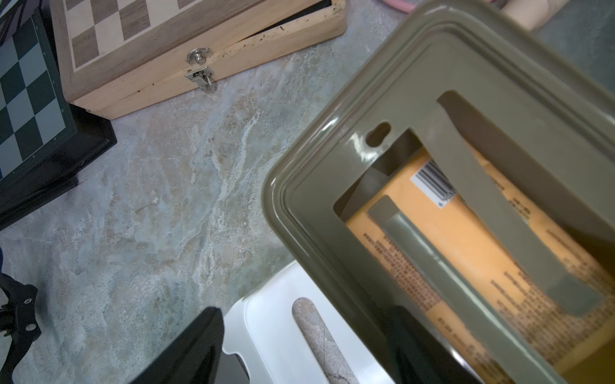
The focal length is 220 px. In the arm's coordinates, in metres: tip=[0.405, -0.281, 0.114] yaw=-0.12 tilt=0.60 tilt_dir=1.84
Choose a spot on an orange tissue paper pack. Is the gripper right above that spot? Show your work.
Orange tissue paper pack: at (465, 240)
Going straight down, the gripper lands at: (331, 265)
Gap right in the picture ~ 0.067 m
Gap up in the picture ~ 0.033 m
Picture right, in the arm's axes = (cos(yaw), sin(yaw)) = (cos(-0.12), sin(-0.12)) = (0.993, -0.120)
Picture up, in the arm's axes = (-sin(yaw), cos(yaw)) = (0.120, 0.993)
Move = gap right * picture right + gap up * picture up = 0.067 * (0.993, -0.120) + 0.033 * (0.120, 0.993) = (0.070, 0.025) m
Goal = tip + move = (0.405, -0.281) + (0.070, 0.025) = (0.475, -0.256) m
Distance to move = sqrt(0.070**2 + 0.025**2) = 0.074 m
Lined up (within 0.02 m)? 0.074 >= 0.02, so no
